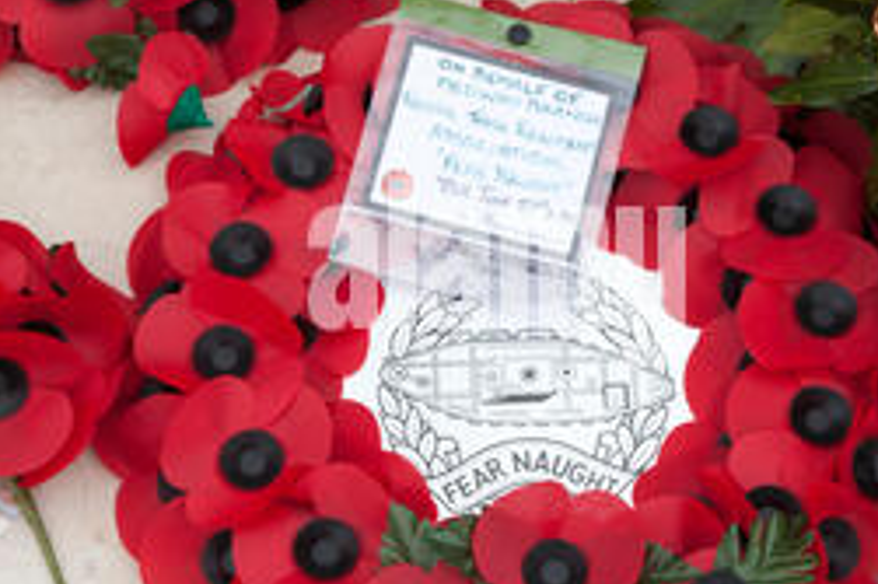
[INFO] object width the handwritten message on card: 10.8cm.
